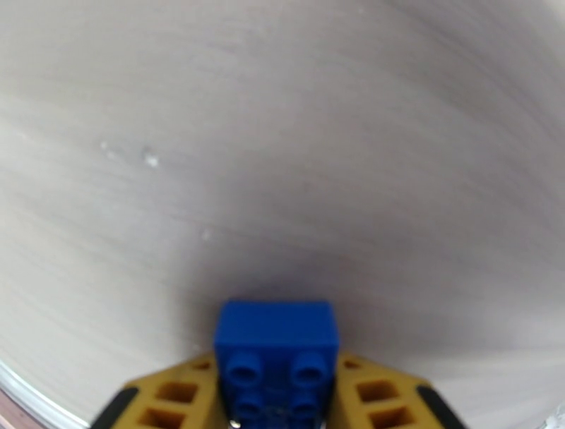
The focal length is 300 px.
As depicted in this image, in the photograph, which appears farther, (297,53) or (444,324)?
(444,324)

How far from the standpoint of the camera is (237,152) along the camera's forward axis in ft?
0.231

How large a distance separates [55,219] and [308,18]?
0.322ft

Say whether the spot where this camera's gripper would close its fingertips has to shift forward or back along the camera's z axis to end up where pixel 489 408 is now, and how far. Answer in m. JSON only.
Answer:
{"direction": "forward", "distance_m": 0.024}

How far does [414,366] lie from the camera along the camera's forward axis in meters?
0.094

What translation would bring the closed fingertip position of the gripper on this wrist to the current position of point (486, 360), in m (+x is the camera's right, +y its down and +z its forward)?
(0.095, 0.018, 0.006)

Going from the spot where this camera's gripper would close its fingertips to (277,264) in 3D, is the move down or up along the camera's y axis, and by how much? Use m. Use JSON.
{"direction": "up", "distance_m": 0.036}

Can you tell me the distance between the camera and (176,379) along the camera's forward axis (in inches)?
2.67

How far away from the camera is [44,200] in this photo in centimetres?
7.5

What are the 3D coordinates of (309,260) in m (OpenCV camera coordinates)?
(0.008, 0.012, 0.079)

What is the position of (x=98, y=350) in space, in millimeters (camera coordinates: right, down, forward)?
(-76, 56, 96)

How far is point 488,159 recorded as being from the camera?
69mm

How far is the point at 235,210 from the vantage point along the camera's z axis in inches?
2.96

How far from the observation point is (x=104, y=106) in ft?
0.217

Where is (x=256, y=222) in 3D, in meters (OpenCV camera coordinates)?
(-0.006, 0.002, 0.076)

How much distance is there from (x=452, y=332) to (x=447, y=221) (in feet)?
0.154

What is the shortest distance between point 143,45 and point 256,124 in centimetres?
3.9

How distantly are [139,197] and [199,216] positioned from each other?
18mm

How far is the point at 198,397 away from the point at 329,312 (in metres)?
0.042

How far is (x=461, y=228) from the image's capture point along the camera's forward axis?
0.076 meters

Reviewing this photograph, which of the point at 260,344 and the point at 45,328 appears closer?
the point at 260,344

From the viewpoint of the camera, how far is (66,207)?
0.076m

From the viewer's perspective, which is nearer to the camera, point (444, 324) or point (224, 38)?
point (224, 38)

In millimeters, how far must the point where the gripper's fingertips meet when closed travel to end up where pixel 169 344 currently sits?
41

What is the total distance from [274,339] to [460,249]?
6.1 cm
